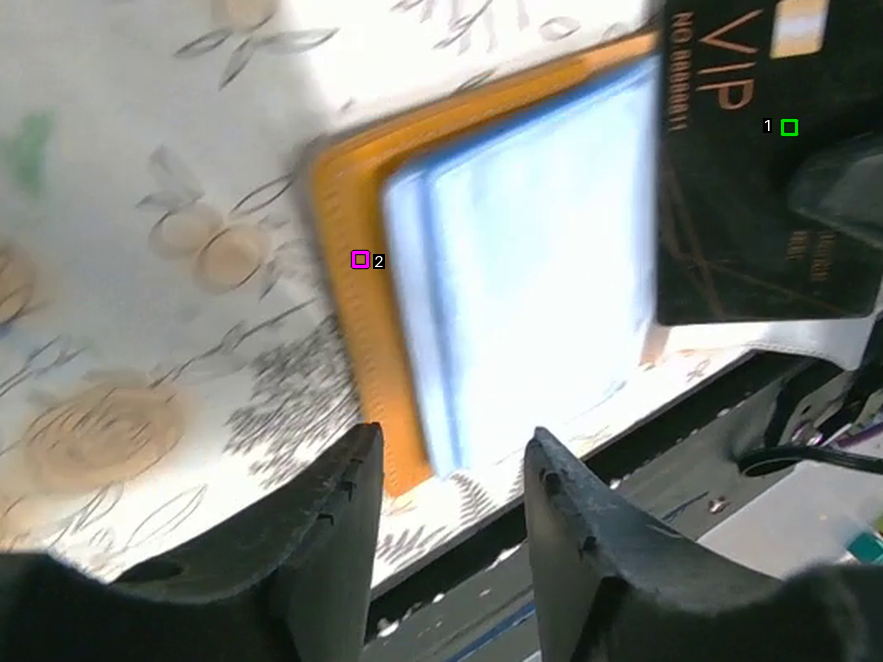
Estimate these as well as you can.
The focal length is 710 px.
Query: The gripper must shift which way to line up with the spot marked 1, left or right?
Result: right
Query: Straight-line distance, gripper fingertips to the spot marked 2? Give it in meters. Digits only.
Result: 0.042
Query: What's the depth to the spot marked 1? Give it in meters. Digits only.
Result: 0.147
